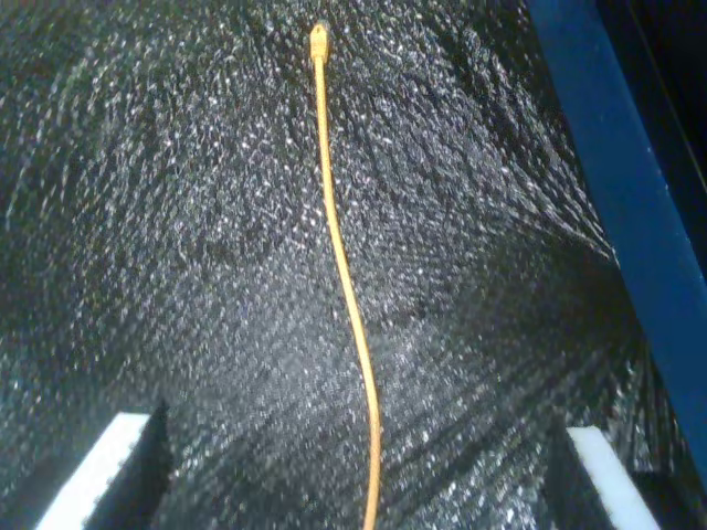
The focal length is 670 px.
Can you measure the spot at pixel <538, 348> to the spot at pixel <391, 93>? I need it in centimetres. 21 centimetres or so.
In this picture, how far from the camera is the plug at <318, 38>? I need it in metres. The depth is 0.50 metres.
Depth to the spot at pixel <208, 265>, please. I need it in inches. Roughly 18 inches from the viewpoint.
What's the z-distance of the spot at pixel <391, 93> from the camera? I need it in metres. About 0.49 metres from the camera.
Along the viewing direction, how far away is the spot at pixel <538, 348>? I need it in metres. The spot at pixel <538, 348> sits about 0.44 metres away.
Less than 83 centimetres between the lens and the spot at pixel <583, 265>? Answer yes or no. Yes.
